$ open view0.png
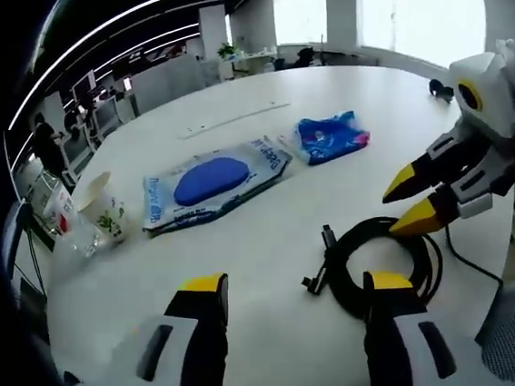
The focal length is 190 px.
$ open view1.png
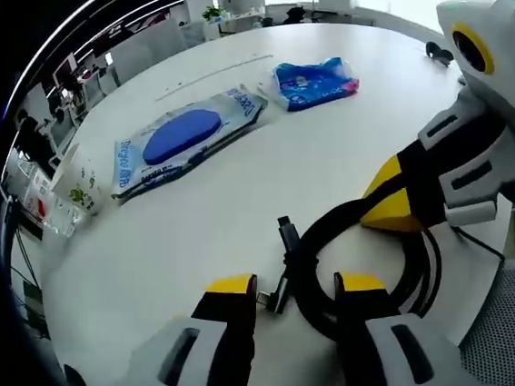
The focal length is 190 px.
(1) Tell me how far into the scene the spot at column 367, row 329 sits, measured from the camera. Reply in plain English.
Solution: The z-distance from the camera to the spot at column 367, row 329 is 47 millimetres.
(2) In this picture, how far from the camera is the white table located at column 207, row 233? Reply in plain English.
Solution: The white table located at column 207, row 233 lies at roughly 153 millimetres from the camera.
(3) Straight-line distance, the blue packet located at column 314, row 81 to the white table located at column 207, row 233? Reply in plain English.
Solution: The distance separating the blue packet located at column 314, row 81 and the white table located at column 207, row 233 is roughly 251 millimetres.
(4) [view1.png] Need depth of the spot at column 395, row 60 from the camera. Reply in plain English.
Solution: Seen from the camera, the spot at column 395, row 60 lies at a depth of 340 millimetres.
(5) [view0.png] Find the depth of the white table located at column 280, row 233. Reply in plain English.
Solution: From the look of it, the white table located at column 280, row 233 is 194 millimetres from the camera.
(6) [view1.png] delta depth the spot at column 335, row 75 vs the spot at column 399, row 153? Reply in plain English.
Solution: With the spot at column 399, row 153 set to zero depth, the spot at column 335, row 75 sits at 141 millimetres.
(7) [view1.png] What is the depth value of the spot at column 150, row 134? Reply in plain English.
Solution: The camera's distance to the spot at column 150, row 134 comes out to 240 millimetres.
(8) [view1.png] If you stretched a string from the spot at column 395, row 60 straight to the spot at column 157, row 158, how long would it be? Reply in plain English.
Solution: The distance from the spot at column 395, row 60 to the spot at column 157, row 158 is 610 millimetres.
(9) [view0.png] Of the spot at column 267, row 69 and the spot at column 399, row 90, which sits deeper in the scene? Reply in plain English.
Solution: Seen from the camera, of the spot at column 267, row 69 and the spot at column 399, row 90 the further one is the spot at column 267, row 69.
